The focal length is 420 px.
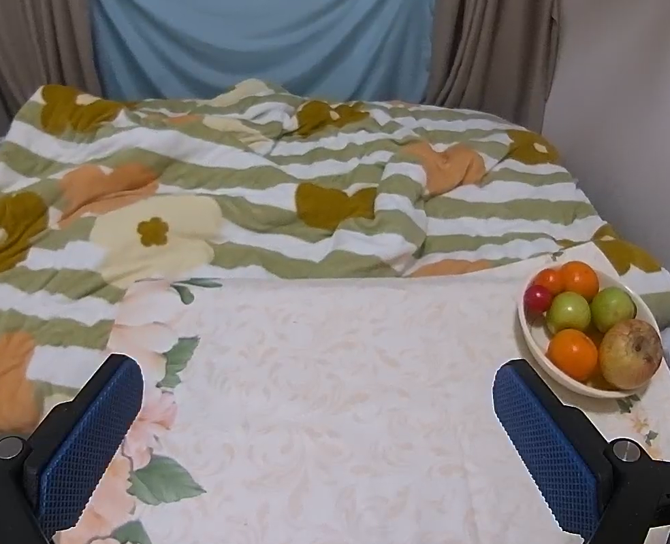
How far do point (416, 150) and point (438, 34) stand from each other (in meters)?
0.632

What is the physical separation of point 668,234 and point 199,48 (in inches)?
65.39

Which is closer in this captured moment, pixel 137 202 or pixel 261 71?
pixel 137 202

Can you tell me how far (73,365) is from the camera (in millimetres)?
579

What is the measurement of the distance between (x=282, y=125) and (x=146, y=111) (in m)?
0.452

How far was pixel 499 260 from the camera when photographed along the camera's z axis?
75.0cm

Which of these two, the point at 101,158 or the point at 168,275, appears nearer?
the point at 168,275

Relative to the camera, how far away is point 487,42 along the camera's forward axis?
1274mm

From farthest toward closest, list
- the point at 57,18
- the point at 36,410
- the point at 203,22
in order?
the point at 203,22, the point at 57,18, the point at 36,410

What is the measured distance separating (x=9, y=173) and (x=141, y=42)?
79.1 cm

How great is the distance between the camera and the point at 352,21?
53.44 inches

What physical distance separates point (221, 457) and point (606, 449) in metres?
0.335

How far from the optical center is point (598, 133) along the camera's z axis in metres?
1.076

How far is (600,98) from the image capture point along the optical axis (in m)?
1.028

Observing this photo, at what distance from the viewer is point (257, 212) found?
84.6cm

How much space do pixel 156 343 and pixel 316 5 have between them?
1376 mm

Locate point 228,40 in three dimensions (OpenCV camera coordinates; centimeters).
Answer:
(-39.5, -86.0, 135.9)

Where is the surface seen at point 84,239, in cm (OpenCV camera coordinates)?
(-51.7, -6.1, 75.8)

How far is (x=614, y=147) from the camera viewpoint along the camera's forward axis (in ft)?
3.307

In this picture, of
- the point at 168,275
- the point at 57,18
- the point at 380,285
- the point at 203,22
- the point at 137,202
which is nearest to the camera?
the point at 380,285

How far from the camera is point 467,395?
391mm

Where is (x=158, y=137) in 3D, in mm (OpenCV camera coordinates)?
(-419, -315, 897)

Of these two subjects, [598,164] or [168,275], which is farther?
[598,164]
